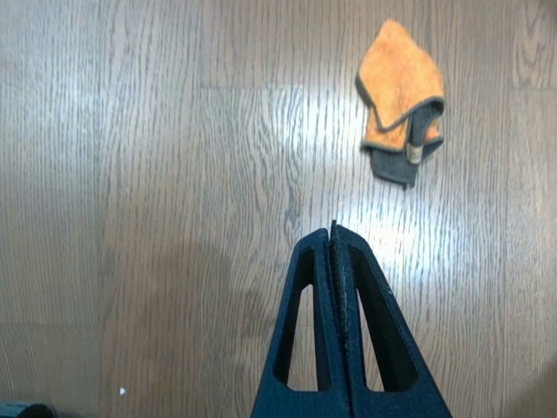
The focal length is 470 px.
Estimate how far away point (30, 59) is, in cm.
58.9
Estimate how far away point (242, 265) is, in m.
0.582
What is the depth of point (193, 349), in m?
0.583
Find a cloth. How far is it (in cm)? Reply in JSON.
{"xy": [398, 80], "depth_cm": 54.8}
